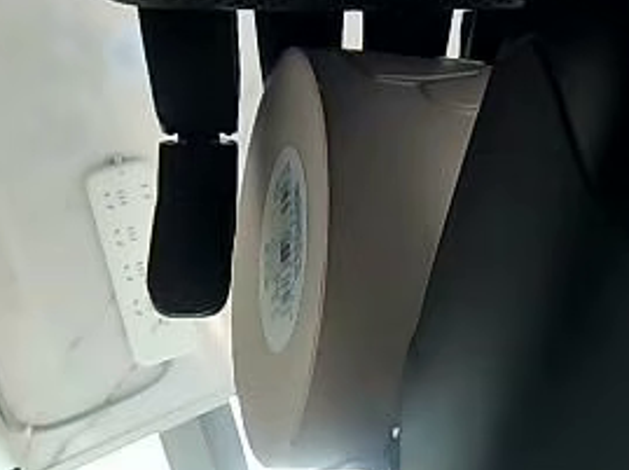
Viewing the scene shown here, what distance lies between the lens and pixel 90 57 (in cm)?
70.4

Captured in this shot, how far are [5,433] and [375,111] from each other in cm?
78.4

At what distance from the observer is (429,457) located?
8.4 centimetres

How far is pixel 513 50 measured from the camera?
67 millimetres

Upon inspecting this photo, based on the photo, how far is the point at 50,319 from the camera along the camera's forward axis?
0.769 m

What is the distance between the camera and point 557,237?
0.065 meters

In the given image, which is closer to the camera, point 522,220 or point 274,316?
point 522,220

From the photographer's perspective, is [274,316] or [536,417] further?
[274,316]

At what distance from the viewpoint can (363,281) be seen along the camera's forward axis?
0.091 meters

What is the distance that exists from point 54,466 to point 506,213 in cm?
83.9

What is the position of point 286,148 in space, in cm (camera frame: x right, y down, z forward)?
(-0.4, -1.3, 10.6)

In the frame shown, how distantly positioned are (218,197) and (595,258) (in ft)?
0.321

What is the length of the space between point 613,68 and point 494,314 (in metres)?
0.027

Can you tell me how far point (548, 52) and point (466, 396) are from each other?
0.037 metres

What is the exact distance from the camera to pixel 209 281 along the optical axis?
14.9 centimetres

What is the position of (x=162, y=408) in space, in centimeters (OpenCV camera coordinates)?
(-17.2, 19.4, 86.4)

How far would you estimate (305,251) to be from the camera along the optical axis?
0.318 ft

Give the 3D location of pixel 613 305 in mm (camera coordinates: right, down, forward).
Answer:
(27, 6, 64)

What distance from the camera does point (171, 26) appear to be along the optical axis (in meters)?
0.130

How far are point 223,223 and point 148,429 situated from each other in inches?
30.20
